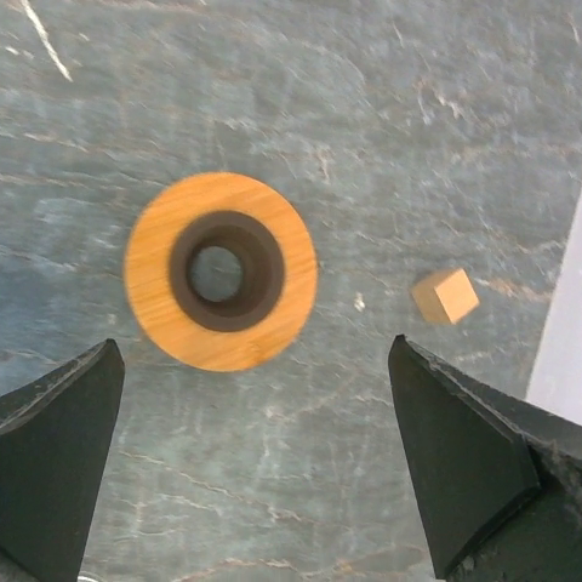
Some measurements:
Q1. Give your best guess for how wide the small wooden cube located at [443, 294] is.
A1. Maybe 3 cm.

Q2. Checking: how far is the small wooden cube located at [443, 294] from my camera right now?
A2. 31 cm or so.

